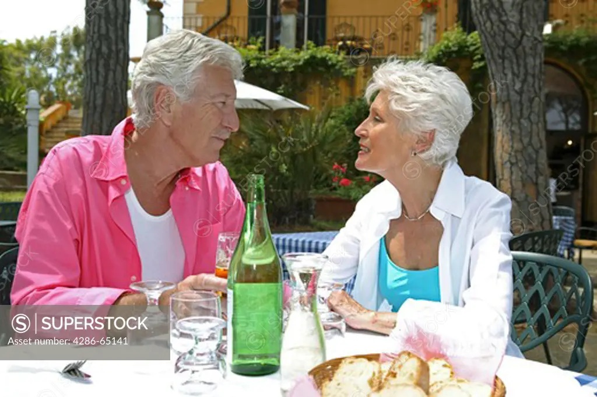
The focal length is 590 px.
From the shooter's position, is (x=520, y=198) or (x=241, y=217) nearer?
(x=241, y=217)

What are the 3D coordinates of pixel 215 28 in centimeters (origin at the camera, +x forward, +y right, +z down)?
(1347, -190, -389)

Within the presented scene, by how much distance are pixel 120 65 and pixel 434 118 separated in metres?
2.86

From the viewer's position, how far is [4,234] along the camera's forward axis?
3.74 metres

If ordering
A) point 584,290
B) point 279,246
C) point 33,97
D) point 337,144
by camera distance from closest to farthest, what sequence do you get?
point 584,290 → point 279,246 → point 33,97 → point 337,144

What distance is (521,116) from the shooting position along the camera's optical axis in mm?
4492

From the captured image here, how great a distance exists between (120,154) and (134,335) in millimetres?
704

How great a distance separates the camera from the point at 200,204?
197 cm

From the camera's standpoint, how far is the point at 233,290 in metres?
1.13

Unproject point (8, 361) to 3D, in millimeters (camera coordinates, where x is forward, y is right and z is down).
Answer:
(1180, -582, 326)

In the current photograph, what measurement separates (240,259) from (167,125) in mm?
836

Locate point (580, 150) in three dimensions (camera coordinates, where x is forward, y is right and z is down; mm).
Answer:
(11398, 5465, -938)

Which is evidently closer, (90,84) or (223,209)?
(223,209)

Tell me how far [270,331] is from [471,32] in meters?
10.7

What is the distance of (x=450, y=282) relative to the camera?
5.91 feet

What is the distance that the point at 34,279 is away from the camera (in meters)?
1.47

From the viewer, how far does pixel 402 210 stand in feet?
6.86

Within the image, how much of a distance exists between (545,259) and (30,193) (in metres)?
1.69

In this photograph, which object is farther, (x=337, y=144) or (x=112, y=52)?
(x=337, y=144)

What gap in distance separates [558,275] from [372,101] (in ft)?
2.90

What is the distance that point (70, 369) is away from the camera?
1113 mm

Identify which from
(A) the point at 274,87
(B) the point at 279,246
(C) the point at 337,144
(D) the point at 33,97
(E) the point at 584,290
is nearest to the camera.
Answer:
(E) the point at 584,290

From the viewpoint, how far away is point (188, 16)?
44.8 ft
